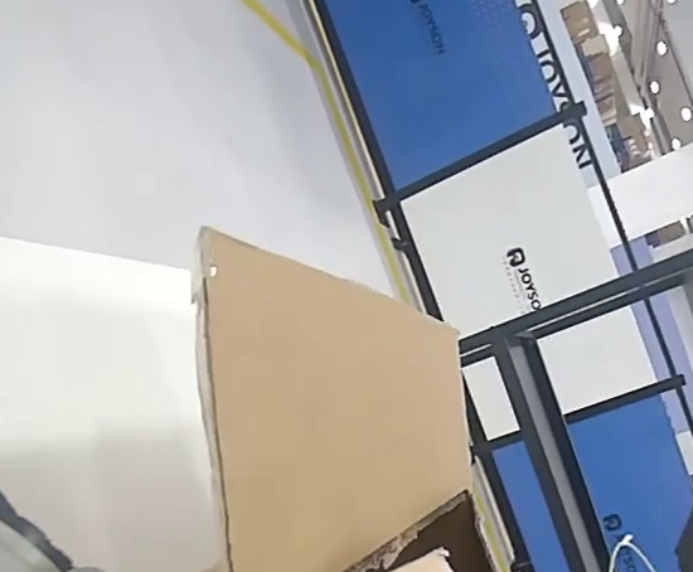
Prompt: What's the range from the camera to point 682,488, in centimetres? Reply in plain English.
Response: Point 682,488 lies at roughly 264.7 cm from the camera.

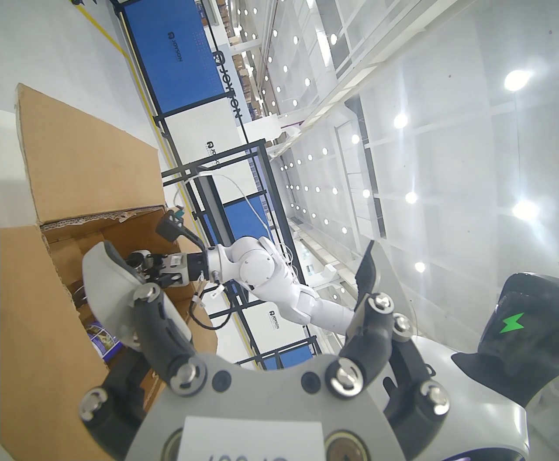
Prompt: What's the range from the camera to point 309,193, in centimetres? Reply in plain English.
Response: Point 309,193 lies at roughly 745.4 cm from the camera.

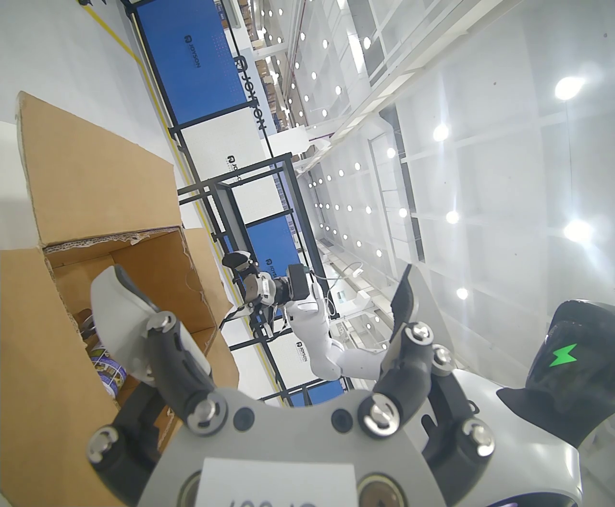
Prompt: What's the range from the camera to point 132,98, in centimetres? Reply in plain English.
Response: Point 132,98 lies at roughly 205.3 cm from the camera.

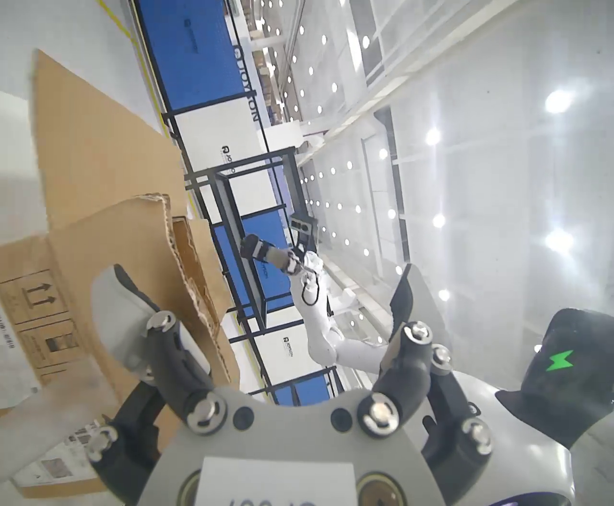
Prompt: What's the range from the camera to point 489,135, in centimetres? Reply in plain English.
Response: Point 489,135 lies at roughly 352.5 cm from the camera.

